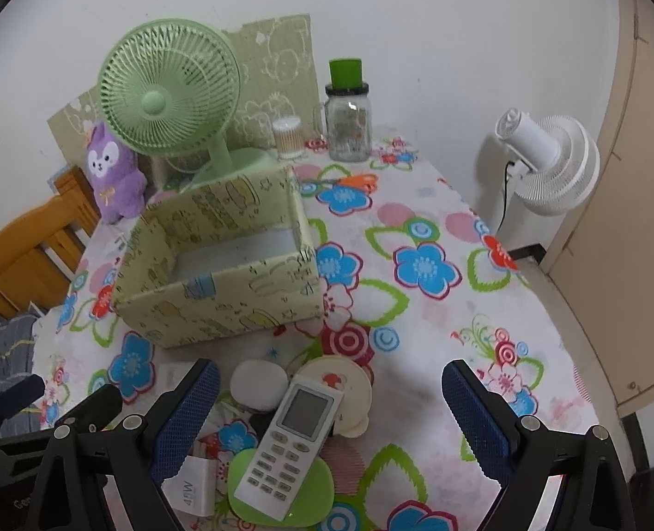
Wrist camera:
The flowered table seen at 429,317 vs the white round puck seen at 258,382: is the first one farther from the camera? (Y/N)
Y.

The white remote seen at 293,443 vs the cream round lid seen at 349,390: is the first one farther from the camera? (Y/N)
N.

The green disc seen at 313,498 vs the spot at 146,275: is the first one farther from the camera? (Y/N)
N.

The spot at 472,475 vs the spot at 460,317: is the first one farther from the camera? (Y/N)
N.

